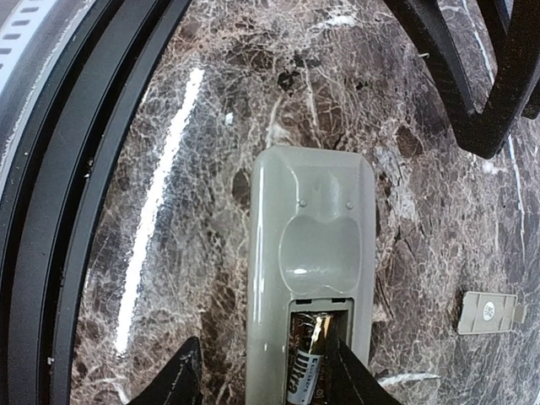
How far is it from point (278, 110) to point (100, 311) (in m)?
0.12

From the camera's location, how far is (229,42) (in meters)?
0.13

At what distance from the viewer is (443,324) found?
12.0 centimetres

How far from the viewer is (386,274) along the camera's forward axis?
12.0 centimetres

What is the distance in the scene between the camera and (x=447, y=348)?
0.12 metres

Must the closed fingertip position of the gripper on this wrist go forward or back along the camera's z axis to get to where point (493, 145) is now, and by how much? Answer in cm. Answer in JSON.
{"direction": "back", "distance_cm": 2.2}

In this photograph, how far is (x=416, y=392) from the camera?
0.11 m

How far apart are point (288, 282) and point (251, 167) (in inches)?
1.97

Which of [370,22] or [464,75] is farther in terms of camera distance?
[370,22]

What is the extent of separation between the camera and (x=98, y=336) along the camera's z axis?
3.96 inches

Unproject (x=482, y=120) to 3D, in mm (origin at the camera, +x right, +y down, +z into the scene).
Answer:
(69, -26, 70)

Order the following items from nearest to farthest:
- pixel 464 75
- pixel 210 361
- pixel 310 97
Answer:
pixel 464 75 < pixel 210 361 < pixel 310 97

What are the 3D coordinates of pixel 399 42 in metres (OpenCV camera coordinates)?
(0.082, -0.095, 0.140)

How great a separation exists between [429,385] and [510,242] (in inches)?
3.94

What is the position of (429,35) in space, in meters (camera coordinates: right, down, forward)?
(0.051, -0.051, 0.067)

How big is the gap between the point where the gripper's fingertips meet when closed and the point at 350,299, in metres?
0.04

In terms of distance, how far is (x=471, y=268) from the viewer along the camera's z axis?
12.7 centimetres

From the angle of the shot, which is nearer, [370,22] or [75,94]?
[75,94]

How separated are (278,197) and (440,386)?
14.0cm

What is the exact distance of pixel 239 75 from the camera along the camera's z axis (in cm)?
12.4

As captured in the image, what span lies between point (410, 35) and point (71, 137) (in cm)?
14.1

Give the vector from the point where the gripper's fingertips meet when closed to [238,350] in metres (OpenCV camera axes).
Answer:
(-0.010, 0.009, 0.014)

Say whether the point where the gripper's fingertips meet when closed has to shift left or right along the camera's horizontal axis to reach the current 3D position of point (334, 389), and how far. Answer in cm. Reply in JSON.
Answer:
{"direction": "right", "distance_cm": 2.4}

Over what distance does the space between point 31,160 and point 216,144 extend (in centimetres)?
9.1

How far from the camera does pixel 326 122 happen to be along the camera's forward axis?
126 millimetres

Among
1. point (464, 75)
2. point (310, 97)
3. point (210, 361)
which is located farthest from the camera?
point (310, 97)
